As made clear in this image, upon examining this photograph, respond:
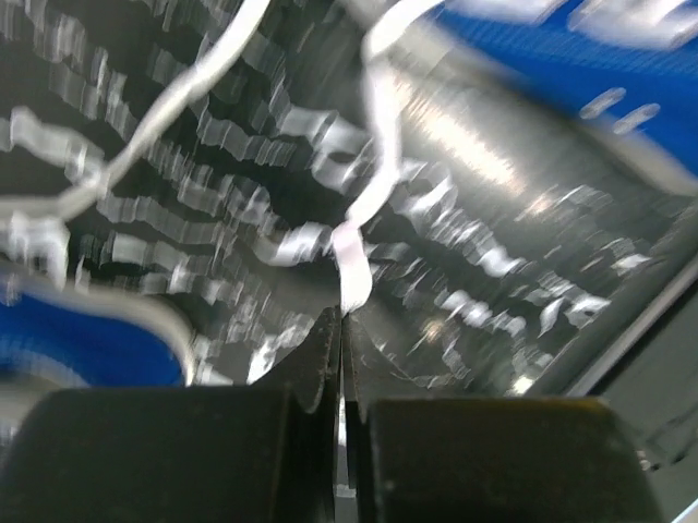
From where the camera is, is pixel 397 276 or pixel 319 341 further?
pixel 397 276

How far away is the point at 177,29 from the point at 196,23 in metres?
0.01

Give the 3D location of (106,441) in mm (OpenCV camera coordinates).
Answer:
(-18, 13, 32)

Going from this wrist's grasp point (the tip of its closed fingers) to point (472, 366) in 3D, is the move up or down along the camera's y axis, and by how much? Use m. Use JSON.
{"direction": "down", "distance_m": 0.045}

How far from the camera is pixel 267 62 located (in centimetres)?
21.1

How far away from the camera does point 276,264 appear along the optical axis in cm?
24.1

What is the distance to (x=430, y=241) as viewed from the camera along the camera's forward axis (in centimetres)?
24.2

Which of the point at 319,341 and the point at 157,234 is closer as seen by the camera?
the point at 319,341

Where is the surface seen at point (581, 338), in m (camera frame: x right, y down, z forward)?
(0.147, 0.046, 0.268)

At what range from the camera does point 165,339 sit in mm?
224

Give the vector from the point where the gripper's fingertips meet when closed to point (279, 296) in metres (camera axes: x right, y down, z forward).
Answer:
(-0.039, -0.001, 0.097)

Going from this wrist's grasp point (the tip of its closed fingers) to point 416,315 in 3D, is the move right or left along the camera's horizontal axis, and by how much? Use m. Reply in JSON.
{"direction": "right", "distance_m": 0.041}

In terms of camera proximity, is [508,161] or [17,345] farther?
[508,161]

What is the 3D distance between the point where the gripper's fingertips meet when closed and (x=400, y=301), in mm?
107

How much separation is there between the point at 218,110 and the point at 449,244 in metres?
0.14

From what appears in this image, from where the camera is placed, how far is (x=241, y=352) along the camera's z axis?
0.26 meters

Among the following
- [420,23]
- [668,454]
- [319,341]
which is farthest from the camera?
[668,454]

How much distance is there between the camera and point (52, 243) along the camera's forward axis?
0.753 feet

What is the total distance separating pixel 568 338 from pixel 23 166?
0.33 meters

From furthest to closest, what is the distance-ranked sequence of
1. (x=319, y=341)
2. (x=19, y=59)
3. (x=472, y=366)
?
1. (x=472, y=366)
2. (x=19, y=59)
3. (x=319, y=341)

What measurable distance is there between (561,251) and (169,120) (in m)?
0.23

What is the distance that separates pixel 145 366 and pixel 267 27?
6.93 inches

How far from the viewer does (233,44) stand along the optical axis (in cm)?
20.4

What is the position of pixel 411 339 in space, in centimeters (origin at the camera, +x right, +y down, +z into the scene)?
(3.7, 4.5, 25.9)

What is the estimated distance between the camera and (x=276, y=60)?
21.1cm

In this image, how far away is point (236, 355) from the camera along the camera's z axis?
0.26 meters

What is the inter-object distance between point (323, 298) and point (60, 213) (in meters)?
0.15
